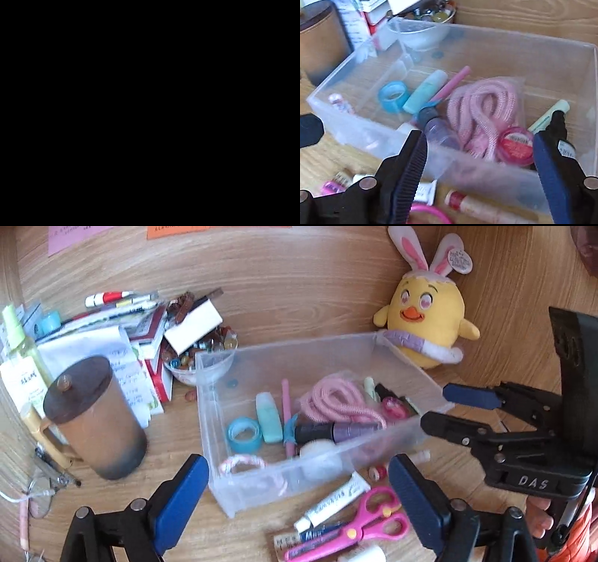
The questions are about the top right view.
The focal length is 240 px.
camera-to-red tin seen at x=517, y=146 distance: 179 mm
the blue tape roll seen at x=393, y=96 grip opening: 40 mm
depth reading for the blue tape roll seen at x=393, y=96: 281 mm
